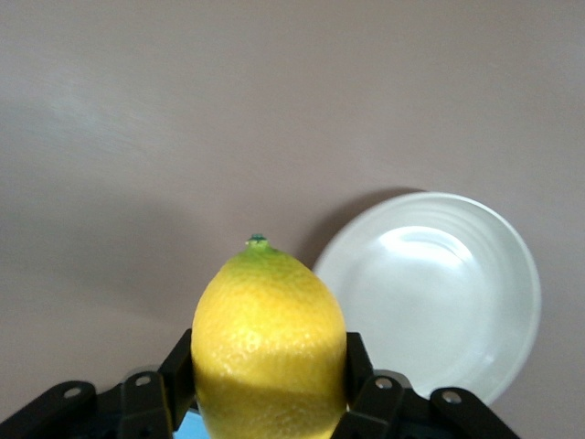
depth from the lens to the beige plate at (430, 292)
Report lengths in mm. 291 millimetres
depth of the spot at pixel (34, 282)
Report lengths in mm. 252 millimetres
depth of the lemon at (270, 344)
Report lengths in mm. 117 millimetres
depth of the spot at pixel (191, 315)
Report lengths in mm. 272 millimetres
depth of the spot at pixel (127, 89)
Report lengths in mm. 245 millimetres
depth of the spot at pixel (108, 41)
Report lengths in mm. 239 millimetres
